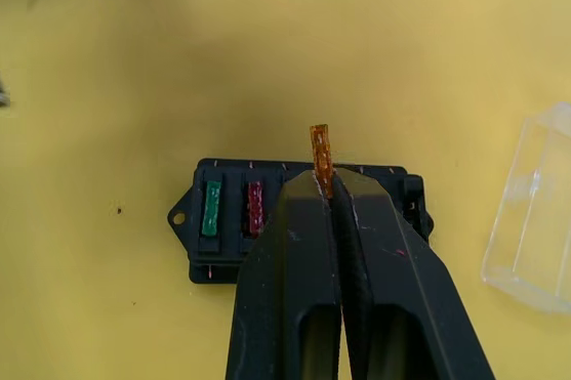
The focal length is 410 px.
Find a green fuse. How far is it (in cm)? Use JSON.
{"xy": [212, 196], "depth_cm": 15.3}
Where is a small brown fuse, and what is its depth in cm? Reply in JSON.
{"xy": [320, 130], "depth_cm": 10.6}
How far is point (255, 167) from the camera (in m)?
0.164
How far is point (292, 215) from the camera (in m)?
0.072
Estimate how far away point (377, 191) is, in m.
0.080
